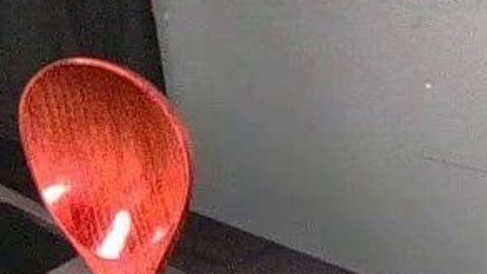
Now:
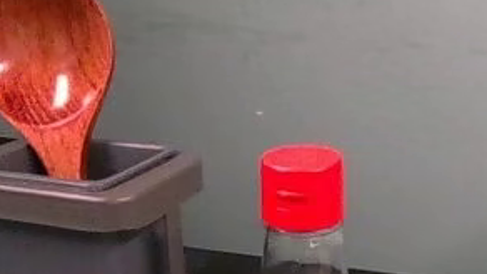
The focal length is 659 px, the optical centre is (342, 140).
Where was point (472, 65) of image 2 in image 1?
out of view
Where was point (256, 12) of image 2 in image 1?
out of view
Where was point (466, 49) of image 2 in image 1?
out of view
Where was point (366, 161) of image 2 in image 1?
out of view
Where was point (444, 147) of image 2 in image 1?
out of view
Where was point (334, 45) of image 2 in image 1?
out of view
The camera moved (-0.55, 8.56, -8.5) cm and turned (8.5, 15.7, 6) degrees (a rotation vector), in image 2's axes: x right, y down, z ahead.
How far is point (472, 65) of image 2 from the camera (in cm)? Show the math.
In image 1: out of view, so can't triangulate
Estimated depth ≈ 74.4 cm
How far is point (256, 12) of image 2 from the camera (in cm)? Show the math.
In image 1: out of view, so can't triangulate
Estimated depth ≈ 79.4 cm
